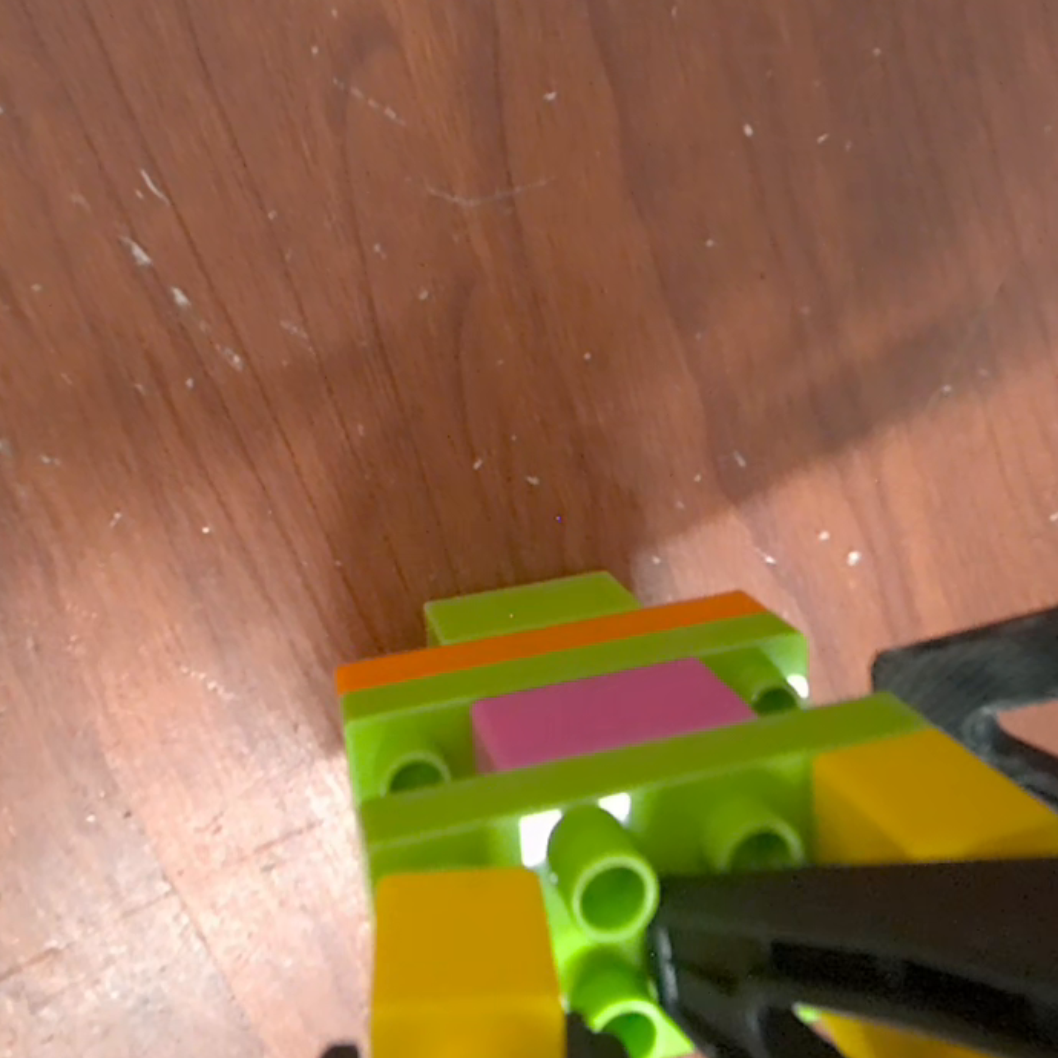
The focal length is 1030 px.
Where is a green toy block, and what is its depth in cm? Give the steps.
Position in the image: (552, 601)
Endpoints: (427, 624), (626, 589)
Apparent span = sqrt((626 - 427)^2 + (624 - 589)^2) = 202 px
Actual span ≈ 3.3 cm
Distance from the camera = focal length * actual span / apparent span = 1030 * 3.3 / 202 = 16.8 cm
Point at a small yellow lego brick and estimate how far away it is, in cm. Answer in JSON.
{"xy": [911, 799], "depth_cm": 10.6}
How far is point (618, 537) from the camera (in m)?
0.179
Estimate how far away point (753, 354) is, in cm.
17.9
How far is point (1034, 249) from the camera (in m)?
0.190
